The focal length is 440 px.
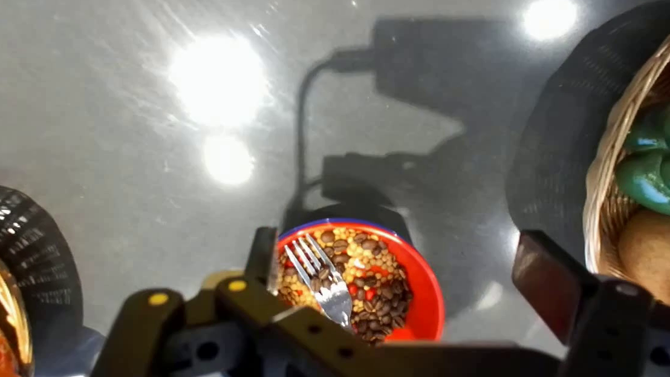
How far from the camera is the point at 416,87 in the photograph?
1.038 feet

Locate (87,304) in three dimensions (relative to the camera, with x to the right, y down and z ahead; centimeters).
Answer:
(-19.8, 9.3, 34.7)

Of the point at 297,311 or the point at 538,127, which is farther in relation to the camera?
the point at 538,127

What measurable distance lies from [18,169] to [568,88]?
15.79 inches

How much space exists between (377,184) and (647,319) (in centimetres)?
23.5

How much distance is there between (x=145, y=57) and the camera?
304 millimetres

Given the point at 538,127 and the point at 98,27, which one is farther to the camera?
the point at 538,127

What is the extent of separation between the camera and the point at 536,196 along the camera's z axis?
1.112 ft

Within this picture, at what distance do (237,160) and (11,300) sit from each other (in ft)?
0.576

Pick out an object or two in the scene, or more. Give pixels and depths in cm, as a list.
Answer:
- bowl (427, 290): 31.0 cm

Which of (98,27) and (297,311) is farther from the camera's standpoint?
(98,27)

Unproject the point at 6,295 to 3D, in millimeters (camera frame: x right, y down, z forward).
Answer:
(-217, 70, 284)

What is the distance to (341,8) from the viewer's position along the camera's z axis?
11.90 inches

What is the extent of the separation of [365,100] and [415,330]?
0.174 metres

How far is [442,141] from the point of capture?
12.85 inches

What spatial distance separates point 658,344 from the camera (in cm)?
11.5

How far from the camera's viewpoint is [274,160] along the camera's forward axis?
32.5cm

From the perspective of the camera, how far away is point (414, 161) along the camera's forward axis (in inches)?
12.94
